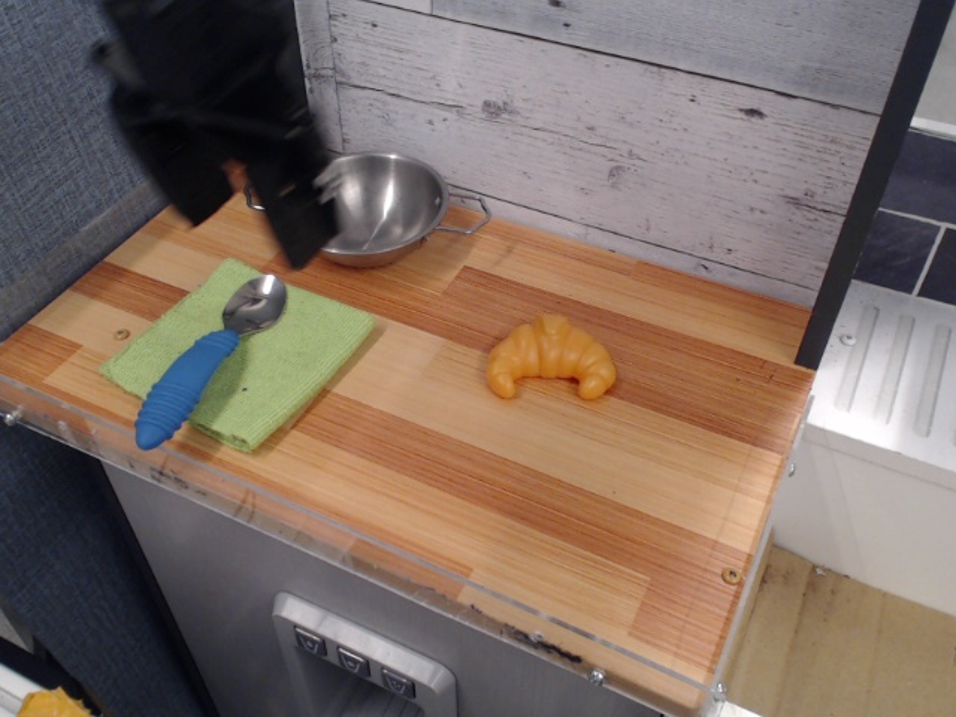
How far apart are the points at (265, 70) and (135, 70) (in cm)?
4.8
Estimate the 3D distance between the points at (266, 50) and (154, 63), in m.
0.036
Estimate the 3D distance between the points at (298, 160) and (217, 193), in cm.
8.0
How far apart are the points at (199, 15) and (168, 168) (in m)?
0.076
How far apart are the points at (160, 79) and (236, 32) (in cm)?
2.8
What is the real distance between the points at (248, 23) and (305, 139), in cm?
4.4
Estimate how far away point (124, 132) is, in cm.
32.0
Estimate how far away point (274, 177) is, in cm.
28.3
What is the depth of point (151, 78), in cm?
28.6
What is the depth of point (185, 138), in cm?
31.8
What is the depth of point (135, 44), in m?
0.276
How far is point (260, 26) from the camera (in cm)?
28.9
